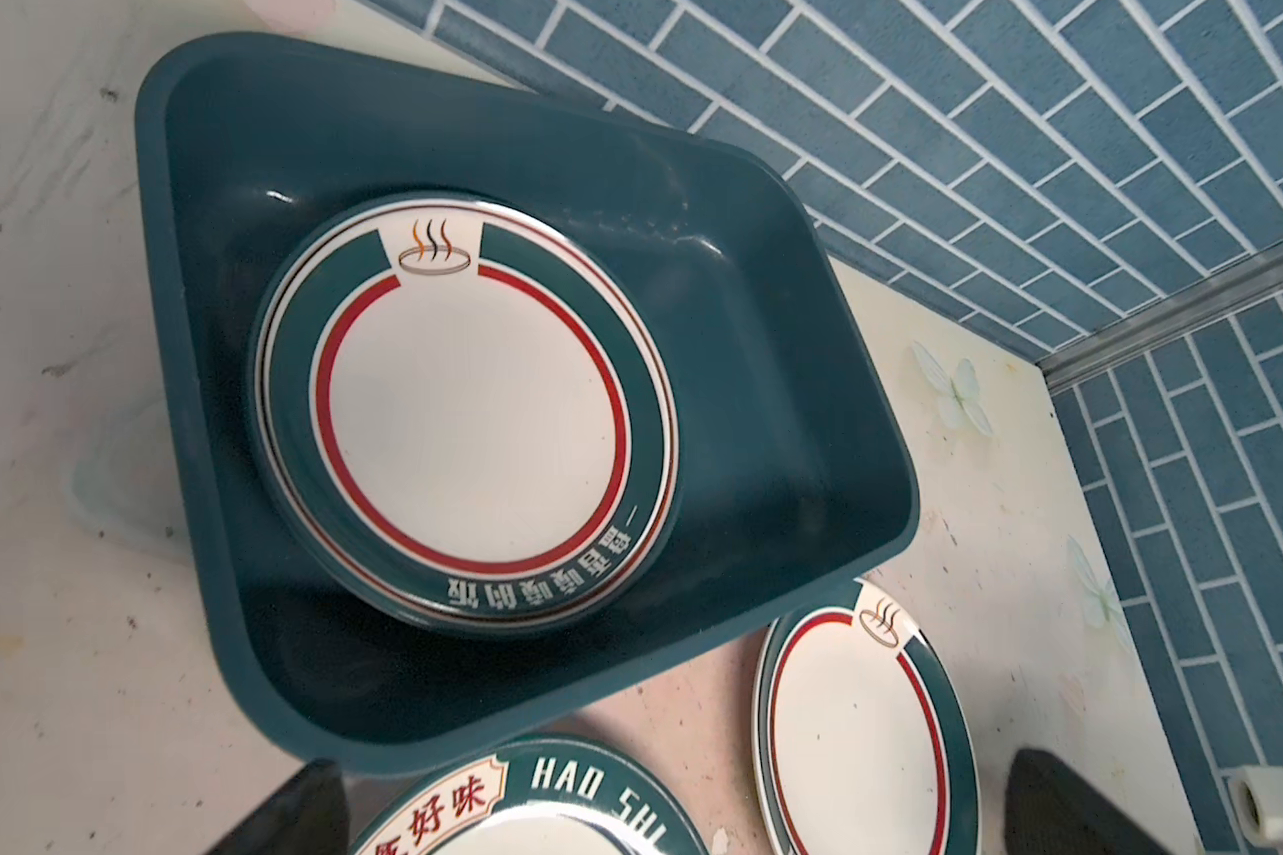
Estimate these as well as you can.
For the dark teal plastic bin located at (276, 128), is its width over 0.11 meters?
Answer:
Yes
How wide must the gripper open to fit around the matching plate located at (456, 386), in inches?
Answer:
7.4 inches
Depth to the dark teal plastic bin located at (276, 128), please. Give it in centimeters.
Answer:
27.4 centimeters
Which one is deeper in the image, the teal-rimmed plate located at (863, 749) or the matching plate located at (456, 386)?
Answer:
The teal-rimmed plate
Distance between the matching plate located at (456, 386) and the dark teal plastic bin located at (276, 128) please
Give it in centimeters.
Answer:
12.1 centimeters
